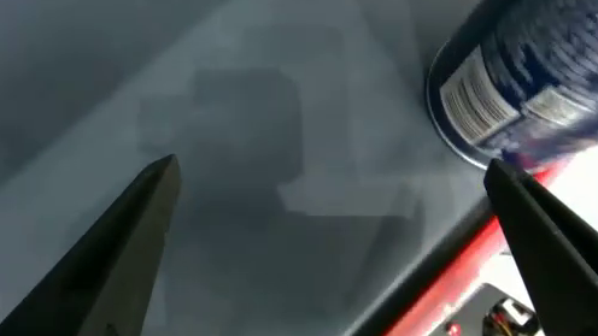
distance camera the point at (300, 317)
a. 0.073 metres
b. 0.037 metres
c. 0.147 metres
d. 0.018 metres
c. 0.147 metres
Report the depth value at the point at (525, 204).
a. 0.049 metres
b. 0.011 metres
c. 0.024 metres
d. 0.102 metres
d. 0.102 metres
How far does the camera sit from the point at (226, 76)?
a. 0.173 metres
b. 0.260 metres
a. 0.173 metres
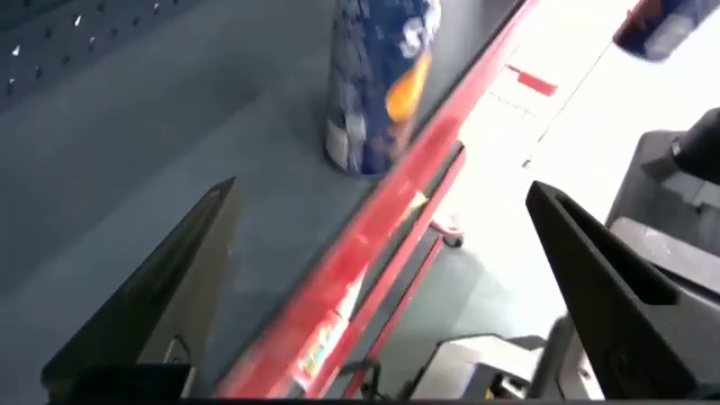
distance camera the point at (312, 244)
a. 0.254 metres
b. 0.090 metres
c. 0.151 metres
d. 0.428 metres
a. 0.254 metres
Report the depth value at the point at (71, 88).
a. 1.270 metres
b. 0.325 metres
c. 0.642 metres
d. 2.512 metres
b. 0.325 metres
How far does the camera sit from the point at (547, 312)?
a. 1.260 metres
b. 0.646 metres
a. 1.260 metres
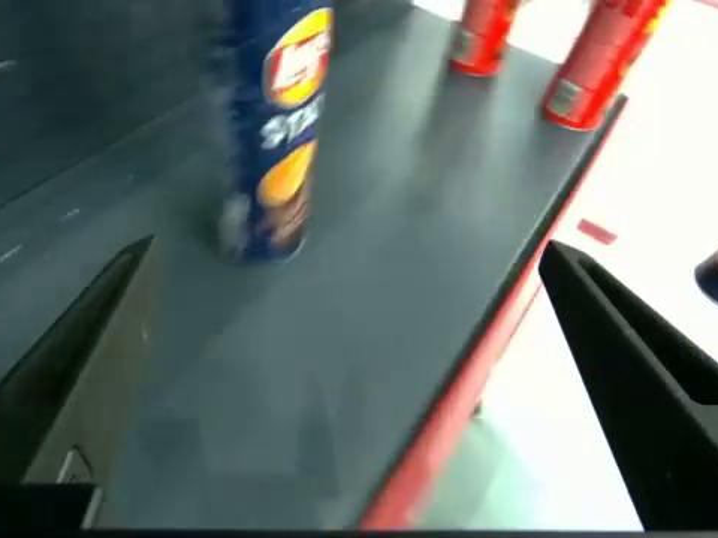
distance camera the point at (594, 380)
a. 0.107 metres
b. 0.071 metres
a. 0.107 metres
Report the depth value at the point at (370, 437).
a. 0.299 metres
b. 0.192 metres
a. 0.299 metres
How far does the camera sit from the point at (311, 35)?
a. 0.155 metres
b. 0.098 metres
c. 0.245 metres
c. 0.245 metres
